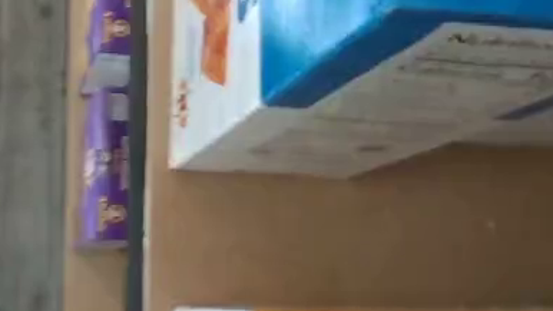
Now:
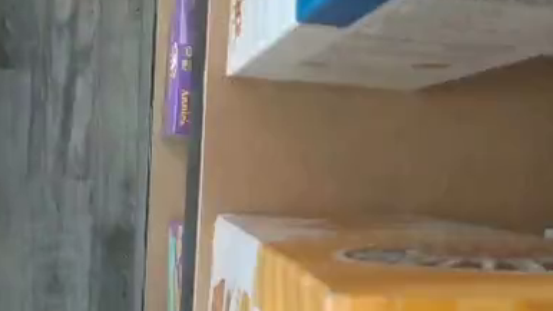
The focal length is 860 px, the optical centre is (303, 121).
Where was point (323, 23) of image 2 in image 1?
[283, 105]
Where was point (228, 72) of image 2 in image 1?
[171, 165]
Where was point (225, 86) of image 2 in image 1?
[169, 179]
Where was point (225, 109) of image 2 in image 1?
[169, 202]
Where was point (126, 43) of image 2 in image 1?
[35, 154]
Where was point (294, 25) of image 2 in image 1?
[257, 108]
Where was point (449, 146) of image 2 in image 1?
[385, 229]
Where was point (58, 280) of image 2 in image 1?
out of view
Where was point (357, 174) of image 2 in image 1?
[300, 260]
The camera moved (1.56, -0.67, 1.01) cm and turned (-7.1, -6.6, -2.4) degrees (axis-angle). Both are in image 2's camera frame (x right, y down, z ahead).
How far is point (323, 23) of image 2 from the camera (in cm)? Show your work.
In image 1: (283, 105)
Lens distortion: small
Without the rotation = (283, 105) rotated by (7.1, 6.6, 2.4) degrees = (386, -2)
Shift in x = 386 - 323 = 63 px
Pixels from centre = 386 - 303 = 83 px
Depth = (focal length × move right - pixels from centre × move ahead) / shift = (860 × 1.56 - 83 × 1.01) / 63 = (1341.6 - 83.83) / 63 = 1257.77 / 63 = 20.0 cm
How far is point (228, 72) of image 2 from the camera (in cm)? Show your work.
In image 1: (171, 165)
Lens distortion: small
Without the rotation = (171, 165) rotated by (7.1, 6.6, 2.4) degrees = (272, 55)
Shift in x = 272 - 228 = 44 px
Pixels from centre = 272 - 303 = -31 px
Depth = (focal length × move right - pixels from centre × move ahead) / shift = (860 × 1.56 - (-31) × 1.01) / 44 = (1341.6 - (-31.31)) / 44 = 1372.91 / 44 = 31.2 cm
